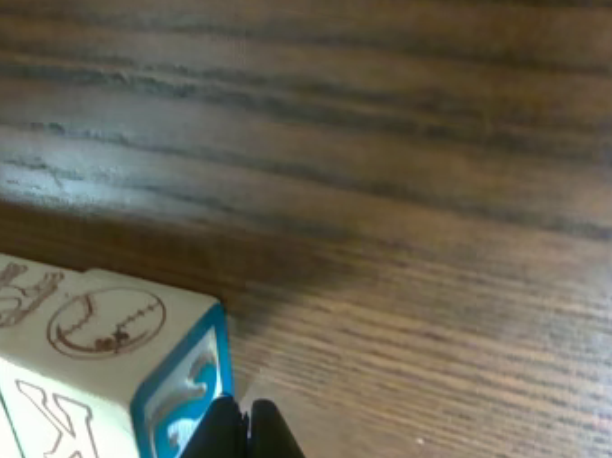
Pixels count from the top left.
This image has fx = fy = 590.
The distance from the camera to the spot at pixel (318, 210) comes out to 92 mm.
The distance from the camera to the spot at pixel (555, 395) comes out to 92 mm.
The spot at pixel (589, 71) has a depth from the camera of 70 mm.
Between the spot at pixel (491, 260) and the spot at pixel (206, 298), the lens is nearest to the spot at pixel (491, 260).
Relative to the camera, the spot at pixel (334, 352) sits at a depth of 105 mm.
Looking through the camera, the spot at pixel (352, 181) is about 88 mm away.
From the spot at pixel (206, 298) to the spot at pixel (555, 395) it is 59 mm.
